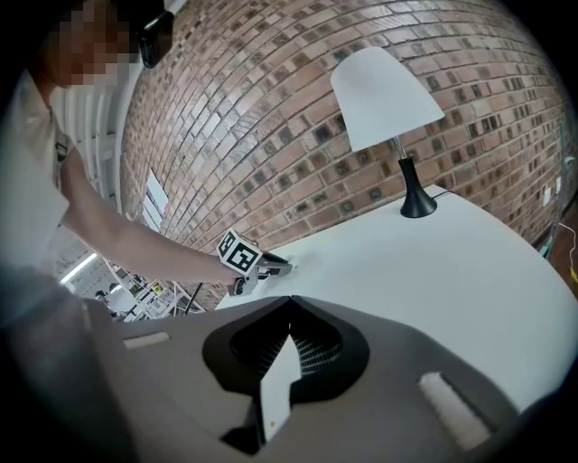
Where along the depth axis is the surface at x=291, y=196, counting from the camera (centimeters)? 48.6 cm
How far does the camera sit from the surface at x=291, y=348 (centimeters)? 18.5 cm
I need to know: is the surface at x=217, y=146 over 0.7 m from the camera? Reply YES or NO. NO
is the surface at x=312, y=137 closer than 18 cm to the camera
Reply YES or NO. NO
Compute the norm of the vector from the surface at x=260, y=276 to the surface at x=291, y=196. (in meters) 0.294 m
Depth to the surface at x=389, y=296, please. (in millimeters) 170 mm
